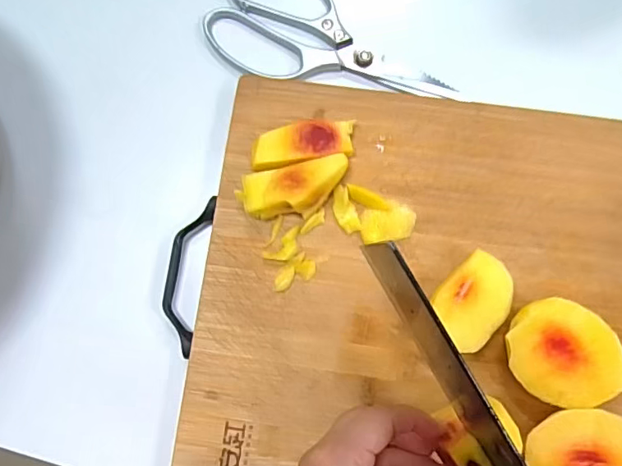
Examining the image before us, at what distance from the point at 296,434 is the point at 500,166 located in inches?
8.91

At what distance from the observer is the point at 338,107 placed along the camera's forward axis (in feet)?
1.182

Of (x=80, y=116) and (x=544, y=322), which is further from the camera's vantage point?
(x=80, y=116)

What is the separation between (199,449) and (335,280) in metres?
0.142

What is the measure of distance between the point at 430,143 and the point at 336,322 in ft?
0.460

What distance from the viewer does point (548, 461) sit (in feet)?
0.990

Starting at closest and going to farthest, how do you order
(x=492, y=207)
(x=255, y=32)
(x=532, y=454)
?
(x=532, y=454), (x=492, y=207), (x=255, y=32)

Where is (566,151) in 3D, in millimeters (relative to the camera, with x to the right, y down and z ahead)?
(176, -56, 350)

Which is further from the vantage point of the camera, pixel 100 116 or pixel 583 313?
pixel 100 116

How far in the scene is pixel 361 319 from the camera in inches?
13.36

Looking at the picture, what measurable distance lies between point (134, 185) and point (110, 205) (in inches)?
0.88

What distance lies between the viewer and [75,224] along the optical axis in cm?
37.1

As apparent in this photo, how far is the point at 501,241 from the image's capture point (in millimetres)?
342

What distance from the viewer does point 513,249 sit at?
1.120 feet

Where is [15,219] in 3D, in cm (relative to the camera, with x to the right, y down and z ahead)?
(-21.5, -1.0, 36.8)

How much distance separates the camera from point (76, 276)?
37.0 cm

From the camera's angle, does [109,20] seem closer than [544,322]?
No

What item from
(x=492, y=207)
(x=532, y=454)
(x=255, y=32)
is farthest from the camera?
(x=255, y=32)

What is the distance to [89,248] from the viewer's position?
0.370 meters

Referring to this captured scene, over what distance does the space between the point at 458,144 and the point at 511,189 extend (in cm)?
4.7

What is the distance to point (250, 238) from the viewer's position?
0.348 meters

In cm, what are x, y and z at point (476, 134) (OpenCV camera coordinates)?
(11.4, -6.8, 35.2)
